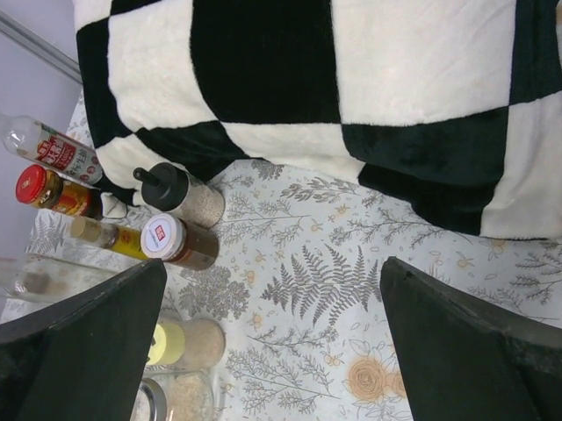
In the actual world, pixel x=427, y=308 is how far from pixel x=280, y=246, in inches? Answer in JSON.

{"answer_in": 16.0}

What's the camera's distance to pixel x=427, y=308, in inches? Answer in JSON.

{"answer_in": 4.1}

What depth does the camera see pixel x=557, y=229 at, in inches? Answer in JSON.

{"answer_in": 14.3}

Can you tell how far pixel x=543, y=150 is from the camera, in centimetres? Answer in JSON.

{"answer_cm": 37.0}

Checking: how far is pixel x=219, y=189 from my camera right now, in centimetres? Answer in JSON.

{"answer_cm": 58.3}

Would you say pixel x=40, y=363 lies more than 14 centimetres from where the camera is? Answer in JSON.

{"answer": false}

